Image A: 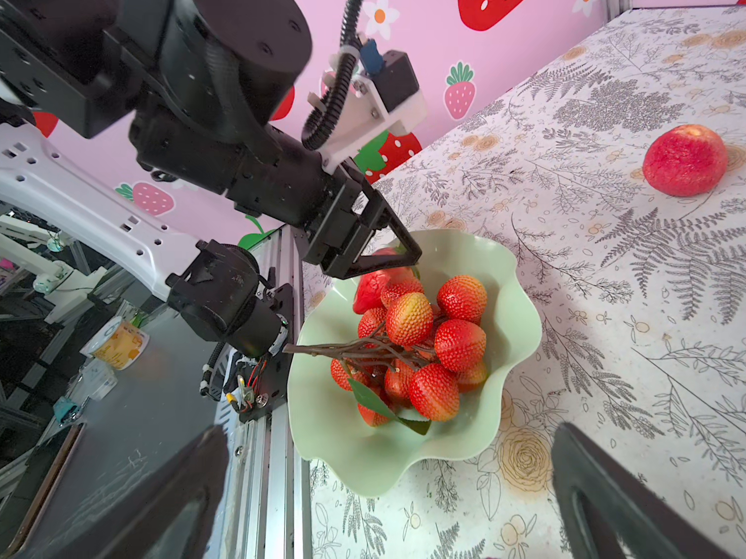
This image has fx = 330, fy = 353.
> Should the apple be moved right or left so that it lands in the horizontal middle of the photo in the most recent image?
left
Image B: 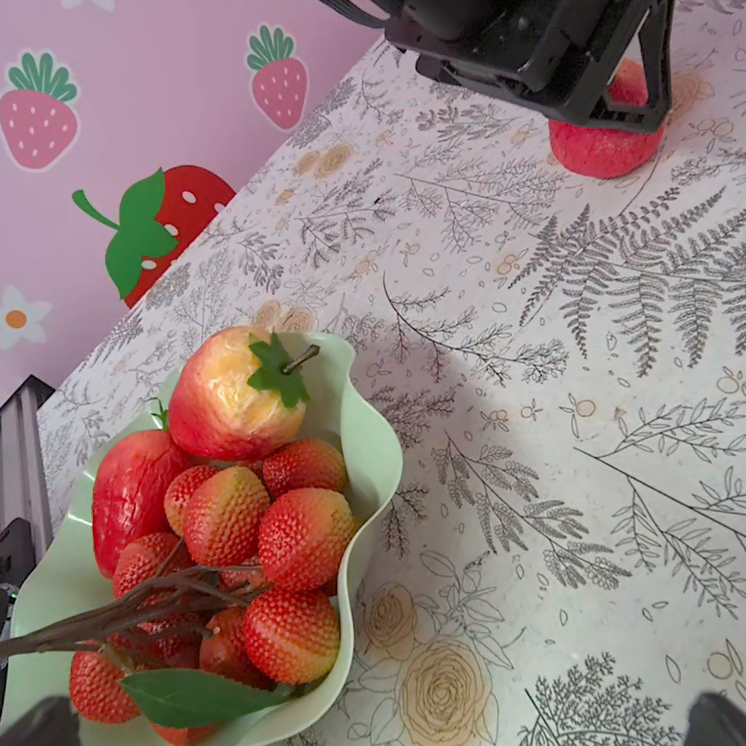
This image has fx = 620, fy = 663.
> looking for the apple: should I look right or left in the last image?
left
